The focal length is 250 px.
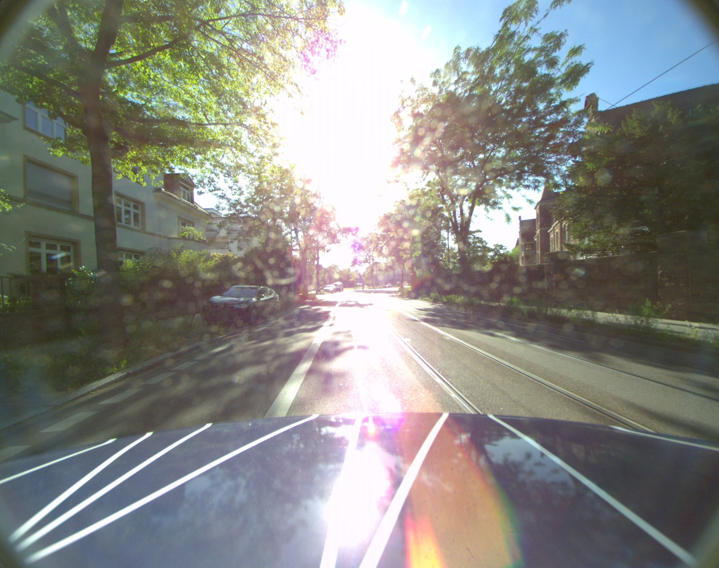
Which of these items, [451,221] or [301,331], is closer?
[301,331]

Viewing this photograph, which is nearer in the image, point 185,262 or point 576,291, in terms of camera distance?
point 576,291

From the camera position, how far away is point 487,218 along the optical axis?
18.6 metres

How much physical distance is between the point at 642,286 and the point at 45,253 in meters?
24.1

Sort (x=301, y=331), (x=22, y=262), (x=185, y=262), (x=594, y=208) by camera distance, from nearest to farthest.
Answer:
(x=301, y=331)
(x=22, y=262)
(x=594, y=208)
(x=185, y=262)

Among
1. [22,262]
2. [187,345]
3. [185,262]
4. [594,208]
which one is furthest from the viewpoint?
[185,262]

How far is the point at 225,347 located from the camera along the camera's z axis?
7270 mm

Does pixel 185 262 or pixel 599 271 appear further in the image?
pixel 185 262

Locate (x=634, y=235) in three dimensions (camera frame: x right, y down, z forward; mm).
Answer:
(16073, -2988, 14820)

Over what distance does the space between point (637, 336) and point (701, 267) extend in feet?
12.6

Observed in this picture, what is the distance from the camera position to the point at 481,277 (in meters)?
19.8

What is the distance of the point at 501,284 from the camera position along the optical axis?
1725 centimetres

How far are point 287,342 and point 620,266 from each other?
12514mm

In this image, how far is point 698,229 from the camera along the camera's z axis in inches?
429

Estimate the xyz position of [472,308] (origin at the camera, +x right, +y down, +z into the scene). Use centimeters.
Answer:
(629, 123, 1427)

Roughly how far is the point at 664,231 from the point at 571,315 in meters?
8.92

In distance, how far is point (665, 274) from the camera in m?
8.21

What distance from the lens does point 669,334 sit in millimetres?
6034

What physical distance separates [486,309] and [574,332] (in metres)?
5.23

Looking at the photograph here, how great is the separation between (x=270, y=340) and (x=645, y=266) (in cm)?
1306

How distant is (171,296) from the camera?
12.7 metres

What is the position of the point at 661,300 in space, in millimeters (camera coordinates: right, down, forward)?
(9910, 443, 8308)

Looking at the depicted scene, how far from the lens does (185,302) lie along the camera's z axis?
1252 cm
